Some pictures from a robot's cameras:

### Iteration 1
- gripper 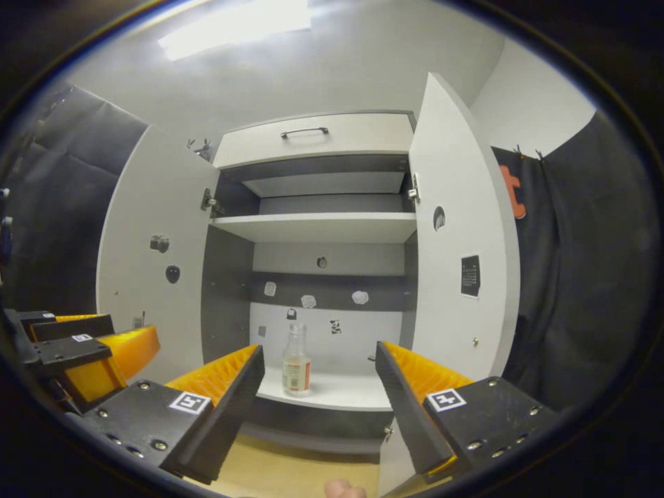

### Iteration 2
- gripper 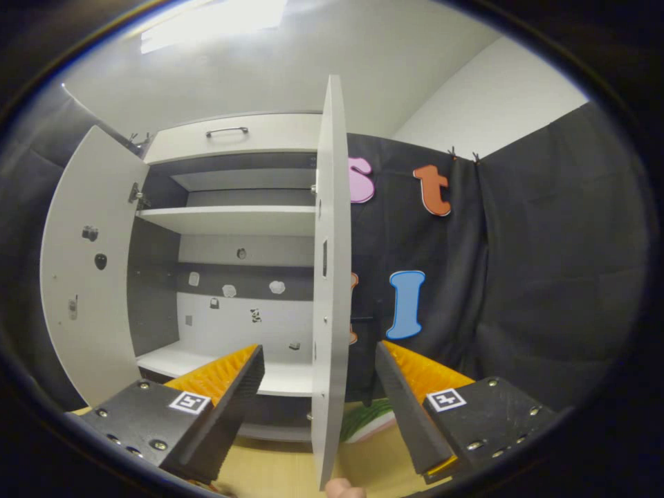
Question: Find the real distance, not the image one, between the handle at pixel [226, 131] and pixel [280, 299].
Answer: 60.4cm

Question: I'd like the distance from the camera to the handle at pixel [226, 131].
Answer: 43.9cm

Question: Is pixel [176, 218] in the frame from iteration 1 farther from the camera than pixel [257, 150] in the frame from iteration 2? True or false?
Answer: False

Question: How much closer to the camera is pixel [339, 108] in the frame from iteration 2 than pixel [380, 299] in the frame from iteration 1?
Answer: 47.5cm

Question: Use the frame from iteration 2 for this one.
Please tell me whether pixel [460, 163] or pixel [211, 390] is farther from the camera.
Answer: Pixel [460, 163]

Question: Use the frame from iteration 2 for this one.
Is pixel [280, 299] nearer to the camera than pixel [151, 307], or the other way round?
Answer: Pixel [151, 307]

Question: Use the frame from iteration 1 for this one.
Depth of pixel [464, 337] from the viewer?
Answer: 16.8cm

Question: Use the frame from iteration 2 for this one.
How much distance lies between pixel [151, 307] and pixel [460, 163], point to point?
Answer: 136.6cm

